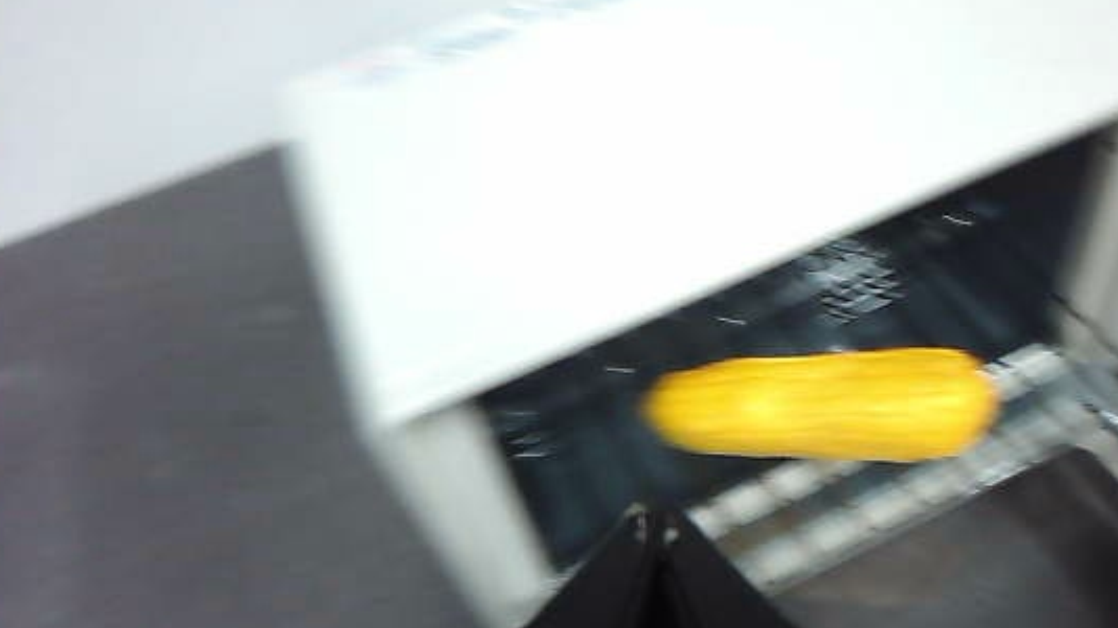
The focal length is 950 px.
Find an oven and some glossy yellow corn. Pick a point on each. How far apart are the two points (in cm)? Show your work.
Oven: at (918, 107), depth ≈ 32.9 cm
Glossy yellow corn: at (907, 405), depth ≈ 34.5 cm
Difference in the image plane ≈ 10.4 cm
Depth difference = 34.5 − 32.9 = 1.6 cm
Total distance = √(difference in the image plane² + depth difference²) = √(10.4² + 1.6²) = 10.5 cm
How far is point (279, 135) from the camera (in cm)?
74.2
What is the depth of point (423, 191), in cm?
34.2
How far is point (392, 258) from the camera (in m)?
0.32
